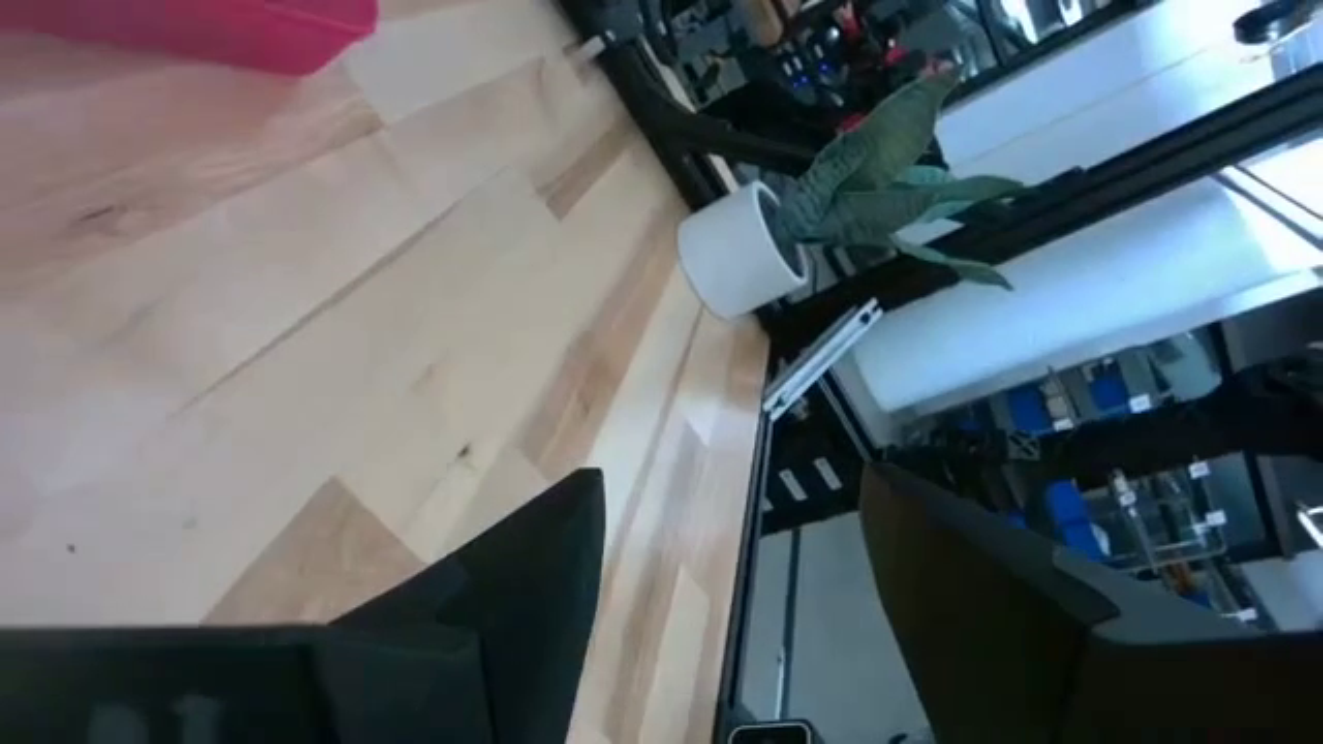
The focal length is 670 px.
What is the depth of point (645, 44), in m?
0.593
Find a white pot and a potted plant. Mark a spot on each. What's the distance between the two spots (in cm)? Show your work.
White pot: pixel (741, 275), depth ≈ 53.8 cm
Potted plant: pixel (860, 195), depth ≈ 50.8 cm
Gap in the image plane ≈ 10.5 cm
Depth gap = 53.8 - 50.8 = 3.0 cm
Distance = √(gap in the image plane² + depth gap²) = √(10.5² + 3.0²) = 10.9 cm
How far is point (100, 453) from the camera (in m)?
0.169
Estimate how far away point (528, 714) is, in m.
0.070
